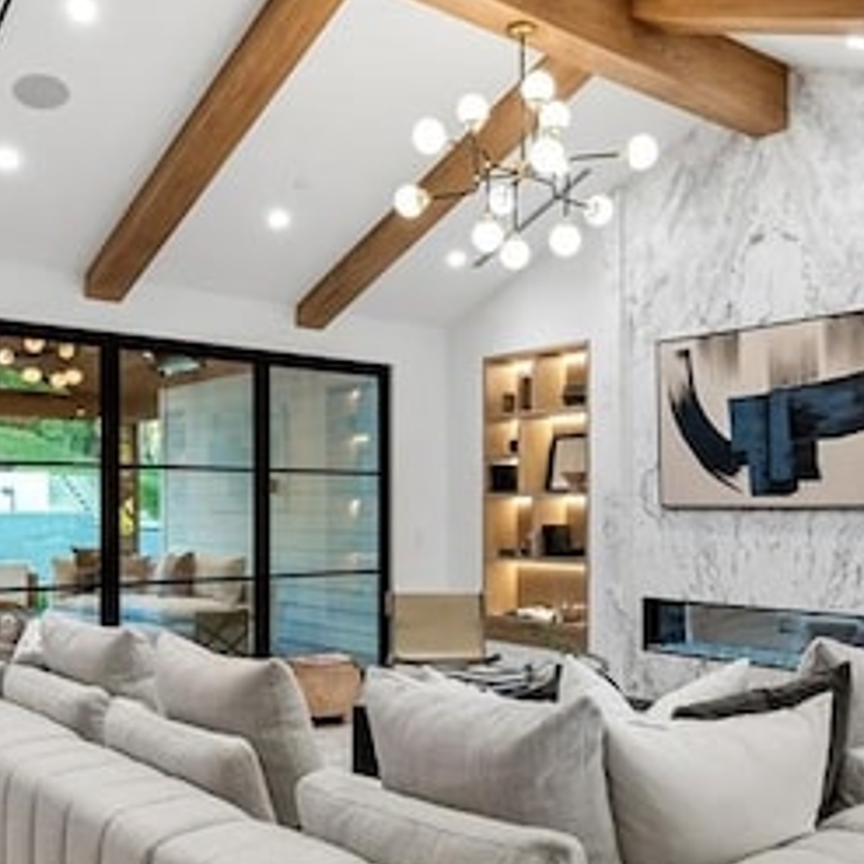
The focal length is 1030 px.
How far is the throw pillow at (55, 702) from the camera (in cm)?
311.7
